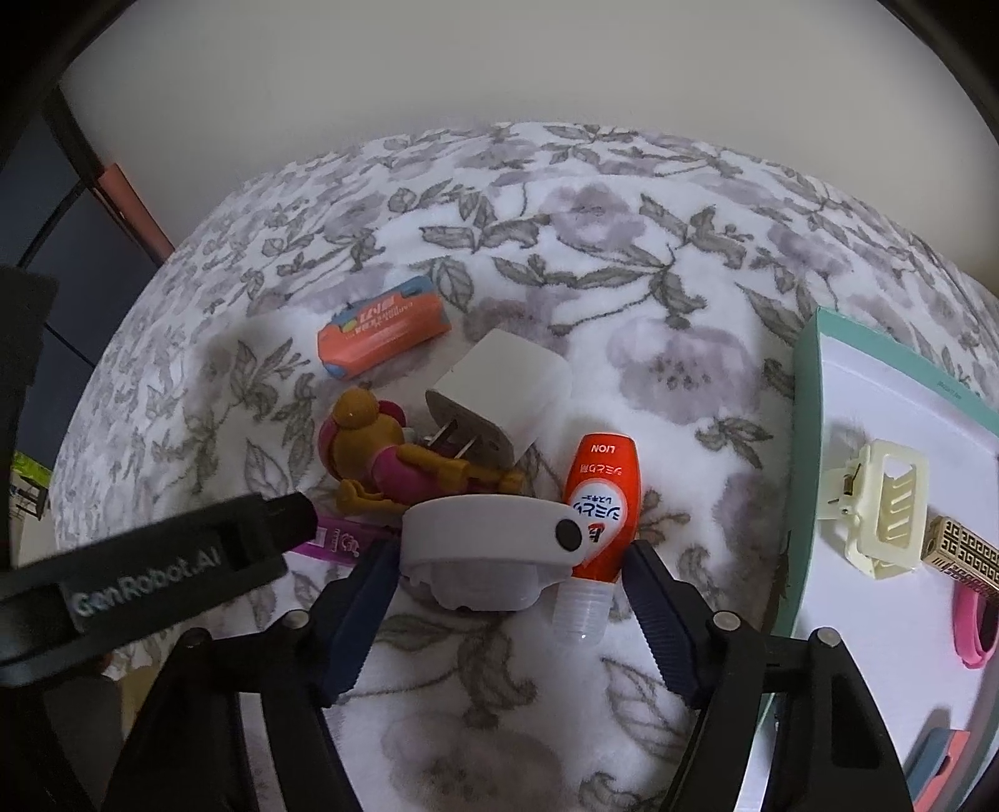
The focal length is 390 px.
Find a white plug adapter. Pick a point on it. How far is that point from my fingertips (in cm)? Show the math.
Where the fingertips would meet: at (509, 546), depth ~ 12.9 cm
White plug adapter: at (499, 390), depth ~ 13.8 cm
Forward = object depth - fingertip depth = 13.8 - 12.9 = 0.9 cm
Right of the fingertips ~ -0.3 cm
Down from the fingertips ~ -5.4 cm
Straight-line distance = sqrt(forward**2 + right**2 + down**2) = sqrt(0.9**2 + (-0.3)**2 + (-5.4)**2) = 5.5 cm
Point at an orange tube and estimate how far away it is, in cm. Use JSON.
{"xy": [596, 513], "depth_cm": 12.2}
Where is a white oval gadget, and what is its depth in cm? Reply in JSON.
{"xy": [490, 548], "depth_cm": 9.4}
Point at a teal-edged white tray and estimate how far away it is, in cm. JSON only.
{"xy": [806, 438], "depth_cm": 11.9}
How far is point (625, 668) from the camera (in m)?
0.116
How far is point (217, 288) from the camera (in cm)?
29.2
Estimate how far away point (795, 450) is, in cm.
12.9
